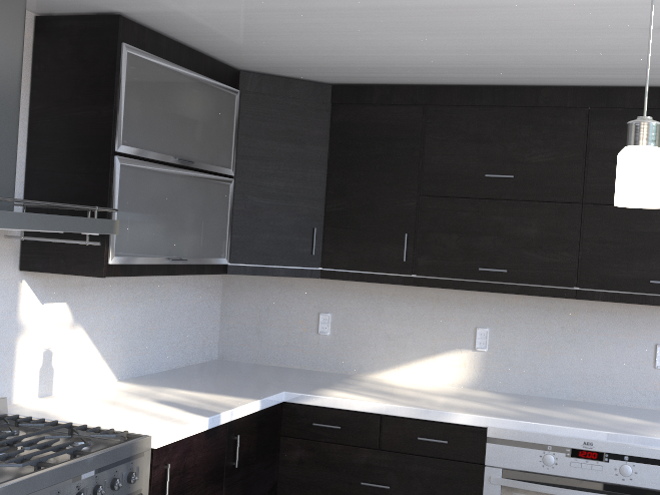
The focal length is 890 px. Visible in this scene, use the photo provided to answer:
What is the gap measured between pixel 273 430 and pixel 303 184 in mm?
1121

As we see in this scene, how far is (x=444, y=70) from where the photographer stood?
367 cm

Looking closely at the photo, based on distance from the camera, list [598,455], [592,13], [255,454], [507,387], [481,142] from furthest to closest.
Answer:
[507,387] → [481,142] → [255,454] → [598,455] → [592,13]

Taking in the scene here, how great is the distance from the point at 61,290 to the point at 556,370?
2.22 meters

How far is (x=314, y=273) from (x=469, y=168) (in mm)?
863

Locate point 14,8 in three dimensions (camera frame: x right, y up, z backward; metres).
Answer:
(-0.94, 0.71, -2.69)

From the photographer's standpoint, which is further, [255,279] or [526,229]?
[255,279]

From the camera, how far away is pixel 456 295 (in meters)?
4.27

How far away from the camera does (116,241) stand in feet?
10.3

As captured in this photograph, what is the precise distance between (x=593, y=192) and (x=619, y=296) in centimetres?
45

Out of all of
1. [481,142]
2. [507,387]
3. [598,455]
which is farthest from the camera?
[507,387]

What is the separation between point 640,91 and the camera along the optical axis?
12.0 ft

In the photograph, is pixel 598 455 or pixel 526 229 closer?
pixel 598 455

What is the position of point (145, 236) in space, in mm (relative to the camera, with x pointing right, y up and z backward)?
(-681, 39, -3327)

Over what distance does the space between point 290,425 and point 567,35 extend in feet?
6.47

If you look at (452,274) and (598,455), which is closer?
(598,455)

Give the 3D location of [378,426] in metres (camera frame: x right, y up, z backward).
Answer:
(0.20, -0.75, -3.69)

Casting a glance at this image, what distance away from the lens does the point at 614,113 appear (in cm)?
371

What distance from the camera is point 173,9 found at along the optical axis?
3.01 metres

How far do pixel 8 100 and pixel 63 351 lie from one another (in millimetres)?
1162

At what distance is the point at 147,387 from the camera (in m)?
3.74

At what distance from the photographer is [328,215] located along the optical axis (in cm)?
415

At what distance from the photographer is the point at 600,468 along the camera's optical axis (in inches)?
132
